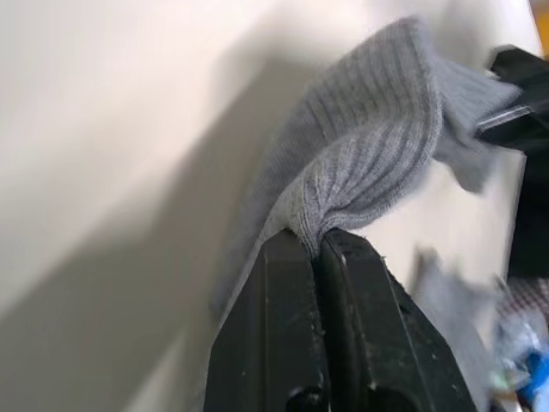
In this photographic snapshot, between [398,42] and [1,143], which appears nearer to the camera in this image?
[1,143]

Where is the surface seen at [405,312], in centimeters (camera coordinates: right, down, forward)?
(1.9, 1.6, 7.0)

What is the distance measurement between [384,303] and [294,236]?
2.2cm

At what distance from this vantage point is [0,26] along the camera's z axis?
86mm

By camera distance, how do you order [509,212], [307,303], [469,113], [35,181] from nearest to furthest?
[307,303]
[35,181]
[469,113]
[509,212]

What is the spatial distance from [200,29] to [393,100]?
5.9 centimetres

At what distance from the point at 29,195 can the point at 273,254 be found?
0.048 meters

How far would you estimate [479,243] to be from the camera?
0.284 metres

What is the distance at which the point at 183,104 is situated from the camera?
4.71 inches

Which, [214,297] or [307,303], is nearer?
[307,303]

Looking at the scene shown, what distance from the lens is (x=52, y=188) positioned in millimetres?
91

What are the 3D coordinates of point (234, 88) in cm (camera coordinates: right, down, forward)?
(-1.2, -3.4, 13.5)

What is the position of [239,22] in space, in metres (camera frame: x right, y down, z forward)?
(-0.011, -0.056, 0.142)

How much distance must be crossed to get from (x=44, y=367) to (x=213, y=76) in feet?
0.272

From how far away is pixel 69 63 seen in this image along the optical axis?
9.7cm

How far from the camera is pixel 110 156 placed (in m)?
0.101

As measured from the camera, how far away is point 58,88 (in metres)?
0.094

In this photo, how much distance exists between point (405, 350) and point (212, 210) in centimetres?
7.0

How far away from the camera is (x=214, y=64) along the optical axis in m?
0.131

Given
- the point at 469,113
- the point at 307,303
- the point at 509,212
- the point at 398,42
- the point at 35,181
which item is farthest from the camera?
the point at 509,212

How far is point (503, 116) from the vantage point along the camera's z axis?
16.6 cm

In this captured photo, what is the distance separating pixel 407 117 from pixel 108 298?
0.241 feet
